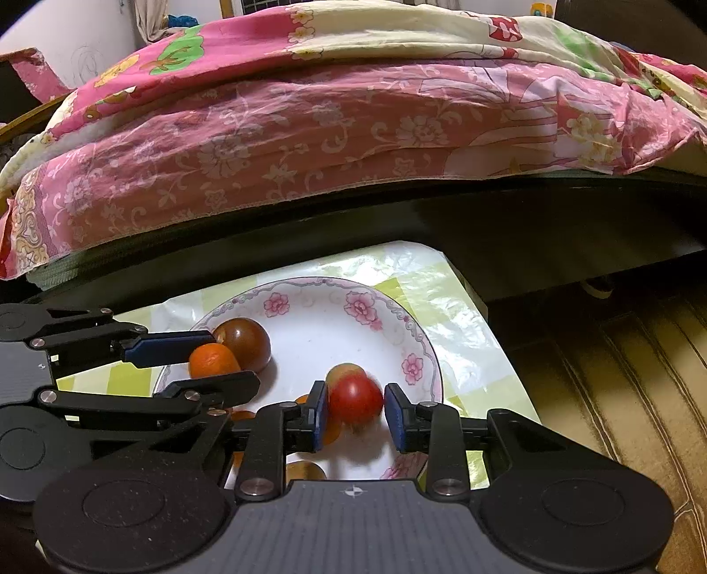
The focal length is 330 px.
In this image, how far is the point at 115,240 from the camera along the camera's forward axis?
254 mm

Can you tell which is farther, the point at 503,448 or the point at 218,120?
the point at 218,120

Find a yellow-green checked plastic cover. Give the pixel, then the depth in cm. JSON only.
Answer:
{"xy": [442, 283], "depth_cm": 25.0}

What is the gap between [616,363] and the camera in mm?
462

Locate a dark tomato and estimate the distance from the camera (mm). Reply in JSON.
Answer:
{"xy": [248, 342], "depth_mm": 188}

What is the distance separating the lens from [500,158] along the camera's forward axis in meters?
0.252

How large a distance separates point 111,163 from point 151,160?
1.97 inches

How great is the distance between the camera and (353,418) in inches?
5.36

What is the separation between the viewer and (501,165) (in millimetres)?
257

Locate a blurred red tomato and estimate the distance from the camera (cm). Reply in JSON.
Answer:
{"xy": [356, 400], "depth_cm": 13.5}

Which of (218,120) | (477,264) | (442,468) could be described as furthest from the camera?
(477,264)

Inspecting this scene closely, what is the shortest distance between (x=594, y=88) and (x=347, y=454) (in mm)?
438

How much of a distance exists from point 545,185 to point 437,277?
0.165 m

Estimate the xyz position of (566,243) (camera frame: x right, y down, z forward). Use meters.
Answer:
(0.251, -0.081, 0.327)

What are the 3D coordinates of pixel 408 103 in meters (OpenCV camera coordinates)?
(0.042, -0.165, 0.221)

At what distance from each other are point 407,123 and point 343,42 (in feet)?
0.349

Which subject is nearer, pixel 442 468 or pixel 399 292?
pixel 442 468

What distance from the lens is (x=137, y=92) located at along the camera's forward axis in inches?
7.81

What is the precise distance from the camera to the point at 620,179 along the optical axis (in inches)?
10.88

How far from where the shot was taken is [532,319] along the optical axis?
0.560 metres
